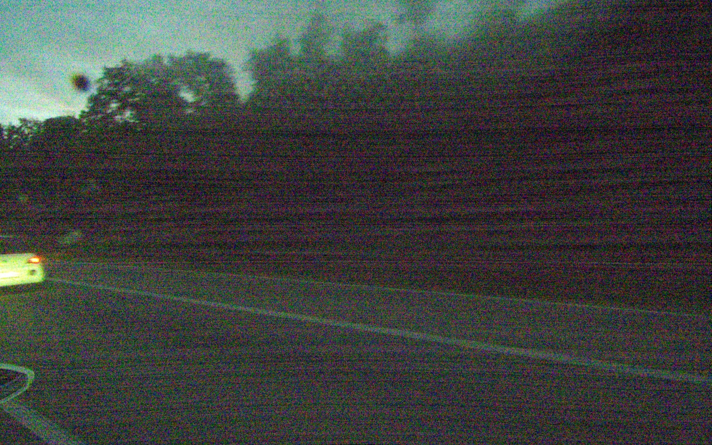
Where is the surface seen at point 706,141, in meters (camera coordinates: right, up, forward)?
(9.88, 2.38, 10.27)

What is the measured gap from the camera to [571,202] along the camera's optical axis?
11.8m

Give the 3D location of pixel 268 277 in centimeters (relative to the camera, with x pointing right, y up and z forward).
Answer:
(-292, -154, 1206)

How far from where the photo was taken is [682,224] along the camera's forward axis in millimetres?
10674

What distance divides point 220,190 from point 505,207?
16012mm

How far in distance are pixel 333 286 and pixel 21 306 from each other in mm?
6776

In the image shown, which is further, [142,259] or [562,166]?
[142,259]

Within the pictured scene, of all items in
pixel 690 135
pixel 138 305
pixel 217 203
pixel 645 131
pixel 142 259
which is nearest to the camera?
pixel 138 305

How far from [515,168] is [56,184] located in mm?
40233

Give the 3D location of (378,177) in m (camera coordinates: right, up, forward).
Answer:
(0.95, 2.17, 15.74)

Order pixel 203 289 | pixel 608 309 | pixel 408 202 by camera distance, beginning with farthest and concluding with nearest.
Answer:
pixel 408 202, pixel 203 289, pixel 608 309

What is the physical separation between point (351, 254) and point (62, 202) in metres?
33.6

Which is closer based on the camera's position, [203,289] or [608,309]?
[608,309]

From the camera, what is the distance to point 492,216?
13460 millimetres

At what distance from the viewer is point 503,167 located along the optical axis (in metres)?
13.1

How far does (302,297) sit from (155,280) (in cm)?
605

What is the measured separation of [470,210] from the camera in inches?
534

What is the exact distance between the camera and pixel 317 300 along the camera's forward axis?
8.06m

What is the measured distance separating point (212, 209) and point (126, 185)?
11.0 m

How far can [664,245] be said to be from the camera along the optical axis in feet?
33.8

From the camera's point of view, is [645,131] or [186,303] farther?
[645,131]

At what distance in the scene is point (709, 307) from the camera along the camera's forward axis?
22.3ft

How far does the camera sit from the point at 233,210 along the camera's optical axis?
20.9m
